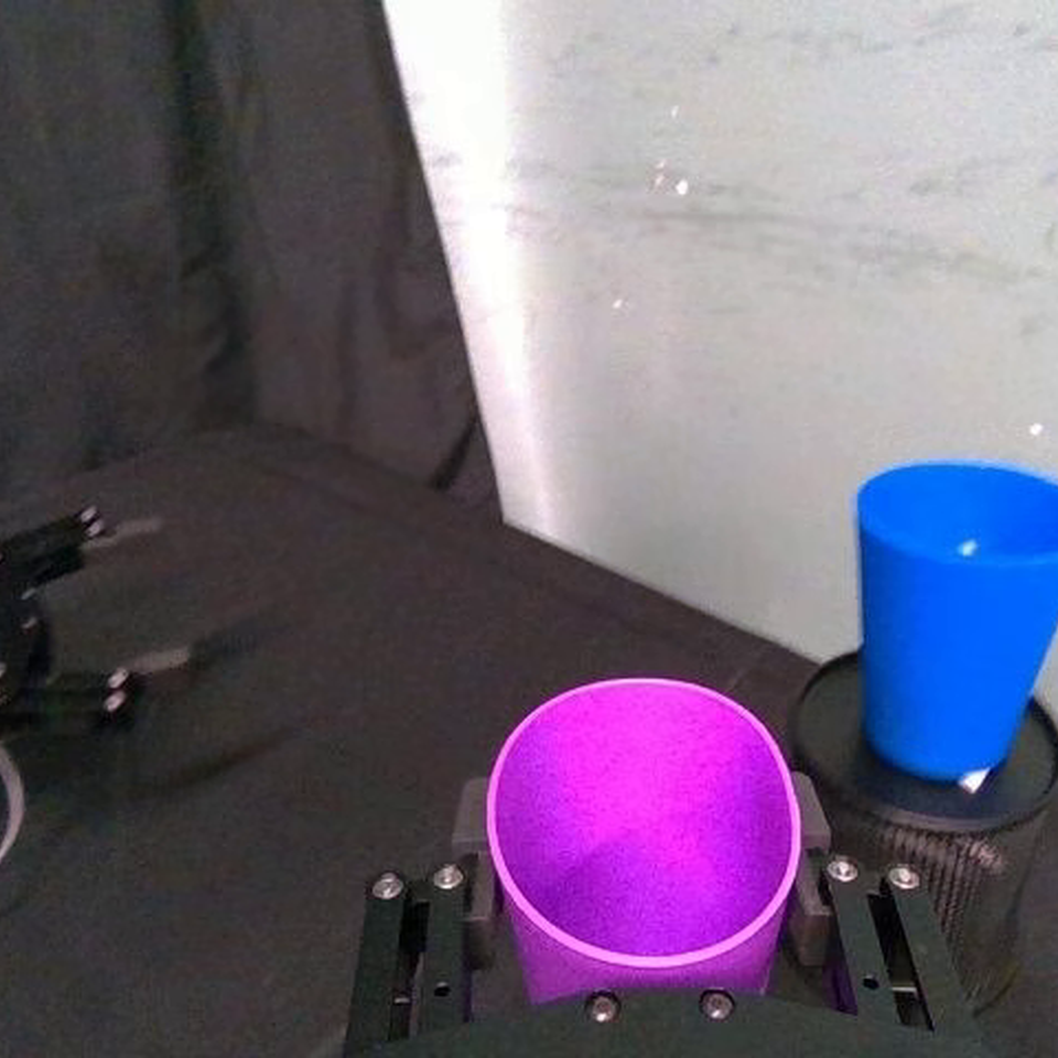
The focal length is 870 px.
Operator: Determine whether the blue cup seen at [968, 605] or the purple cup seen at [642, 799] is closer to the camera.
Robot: The purple cup
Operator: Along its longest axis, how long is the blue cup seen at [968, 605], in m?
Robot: 0.092 m
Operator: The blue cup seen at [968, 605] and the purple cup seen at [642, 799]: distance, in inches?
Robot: 4.2 in
